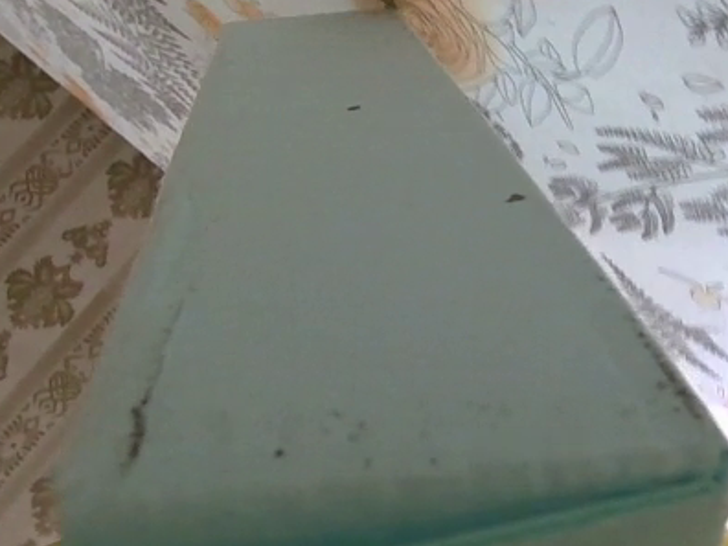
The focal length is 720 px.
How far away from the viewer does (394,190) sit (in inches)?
3.17

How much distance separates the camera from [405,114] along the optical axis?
0.101 meters

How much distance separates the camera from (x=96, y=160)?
2.278 ft

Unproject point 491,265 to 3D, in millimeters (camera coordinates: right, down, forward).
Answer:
(12, -1, 66)

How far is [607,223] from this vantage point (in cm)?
18.7

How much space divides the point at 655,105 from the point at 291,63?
0.229 ft

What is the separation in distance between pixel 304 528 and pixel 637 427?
2.3 centimetres

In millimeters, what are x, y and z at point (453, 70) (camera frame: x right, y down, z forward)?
(22, -50, 174)

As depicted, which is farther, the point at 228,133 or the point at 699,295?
the point at 699,295

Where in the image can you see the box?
[366, 363]

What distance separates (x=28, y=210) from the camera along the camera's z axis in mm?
678

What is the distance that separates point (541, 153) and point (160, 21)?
7.29 inches

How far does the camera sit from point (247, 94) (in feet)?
0.367

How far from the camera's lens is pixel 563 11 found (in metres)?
0.131

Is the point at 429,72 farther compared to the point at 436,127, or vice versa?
the point at 429,72

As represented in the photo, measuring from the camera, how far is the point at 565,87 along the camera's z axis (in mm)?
149

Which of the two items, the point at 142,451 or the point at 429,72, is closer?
the point at 142,451

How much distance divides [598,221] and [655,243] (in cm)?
1.7
